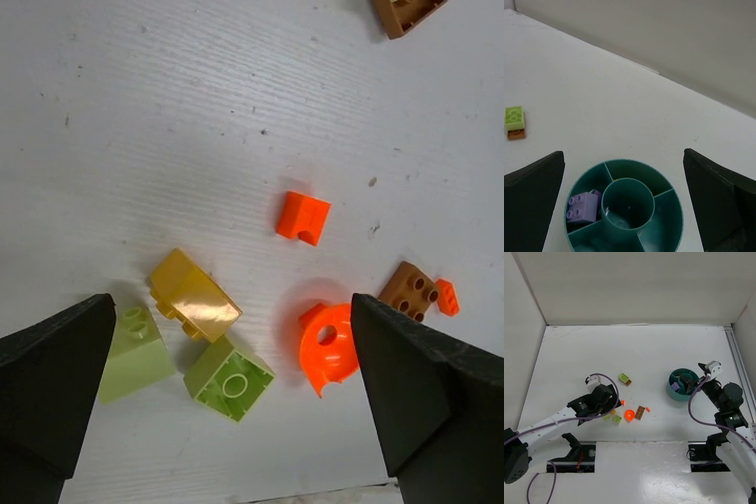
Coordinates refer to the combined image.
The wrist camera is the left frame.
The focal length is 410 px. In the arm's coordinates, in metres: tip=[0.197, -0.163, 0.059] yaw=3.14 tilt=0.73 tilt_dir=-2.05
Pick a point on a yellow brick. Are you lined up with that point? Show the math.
Yellow brick: at (196, 309)
Where the gripper would land, going straight down: (210, 284)
Error right in the image ~ -0.006 m
Error up in the image ~ -0.009 m
Image right, in the arm's axes = (cos(yaw), sin(yaw)) = (cos(3.14), sin(3.14)) = (-1.000, 0.002)
Image up, in the arm's axes = (-sin(yaw), cos(yaw)) = (-0.002, -1.000)
Move = error right * image right + error up * image up = -0.006 * (-1.000, 0.002) + (-0.009) * (-0.002, -1.000) = (0.006, 0.009) m
Goal = tip + move = (0.197, -0.163) + (0.006, 0.009) = (0.203, -0.154) m
Length of the move = sqrt(0.006**2 + 0.009**2) = 0.011 m
Lined up (within 0.02 m)? 0.011 < 0.02, so yes
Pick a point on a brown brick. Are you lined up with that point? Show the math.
Brown brick: at (414, 291)
Where the gripper would land, going straight down: (210, 284)
Error right in the image ~ 0.134 m
Error up in the image ~ -0.028 m
Image right, in the arm's axes = (cos(yaw), sin(yaw)) = (cos(3.14), sin(3.14)) = (-1.000, 0.002)
Image up, in the arm's axes = (-sin(yaw), cos(yaw)) = (-0.002, -1.000)
Move = error right * image right + error up * image up = 0.134 * (-1.000, 0.002) + (-0.028) * (-0.002, -1.000) = (-0.134, 0.028) m
Goal = tip + move = (0.197, -0.163) + (-0.134, 0.028) = (0.063, -0.135) m
Length of the move = sqrt((-0.134)**2 + 0.028**2) = 0.137 m
Lined up (within 0.02 m)? 0.137 >= 0.02, so no
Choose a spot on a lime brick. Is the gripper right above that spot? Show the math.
Lime brick: at (136, 354)
Where the gripper would land, going straight down: (210, 284)
Error right in the image ~ -0.031 m
Error up in the image ~ -0.025 m
Image right, in the arm's axes = (cos(yaw), sin(yaw)) = (cos(3.14), sin(3.14)) = (-1.000, 0.002)
Image up, in the arm's axes = (-sin(yaw), cos(yaw)) = (-0.002, -1.000)
Move = error right * image right + error up * image up = -0.031 * (-1.000, 0.002) + (-0.025) * (-0.002, -1.000) = (0.031, 0.025) m
Goal = tip + move = (0.197, -0.163) + (0.031, 0.025) = (0.228, -0.138) m
Length of the move = sqrt(0.031**2 + 0.025**2) = 0.040 m
Lined up (within 0.02 m)? 0.040 >= 0.02, so no
